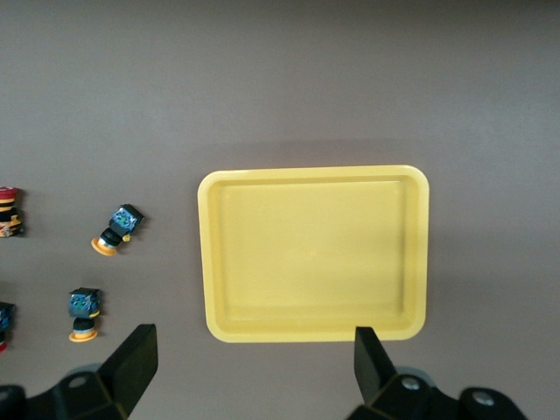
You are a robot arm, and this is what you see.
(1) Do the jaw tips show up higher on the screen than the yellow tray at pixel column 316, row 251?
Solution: no
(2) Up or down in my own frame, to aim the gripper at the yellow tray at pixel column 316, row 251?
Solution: down
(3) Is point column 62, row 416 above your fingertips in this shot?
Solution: no
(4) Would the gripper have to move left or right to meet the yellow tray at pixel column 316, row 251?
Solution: right
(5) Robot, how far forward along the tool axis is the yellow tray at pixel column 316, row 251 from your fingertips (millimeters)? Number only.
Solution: 361
